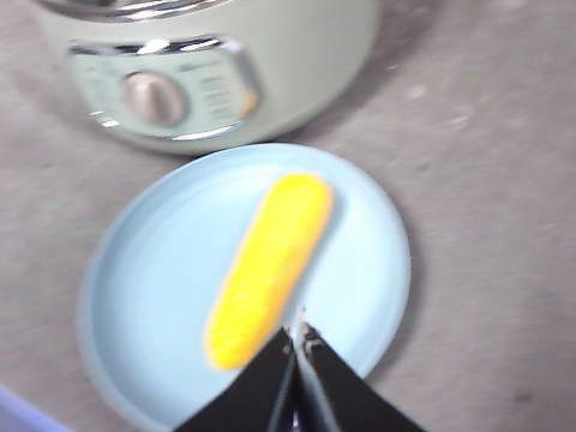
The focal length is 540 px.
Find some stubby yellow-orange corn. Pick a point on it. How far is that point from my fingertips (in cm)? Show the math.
Where the fingertips would meet: at (297, 339), depth: about 13.4 cm
Stubby yellow-orange corn: at (289, 223), depth: about 32.8 cm
Ahead = object depth - fingertip depth = 32.8 - 13.4 = 19.4 cm
Right of the fingertips: about -0.5 cm
Down from the fingertips: about -3.3 cm
Distance = sqrt(ahead^2 + right^2 + down^2) = sqrt(19.4^2 + (-0.5)^2 + (-3.3)^2) = 19.7 cm
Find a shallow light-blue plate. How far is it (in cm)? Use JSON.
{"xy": [163, 257], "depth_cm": 36.8}
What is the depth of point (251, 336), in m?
0.300
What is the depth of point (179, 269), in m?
0.361
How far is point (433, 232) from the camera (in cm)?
35.0
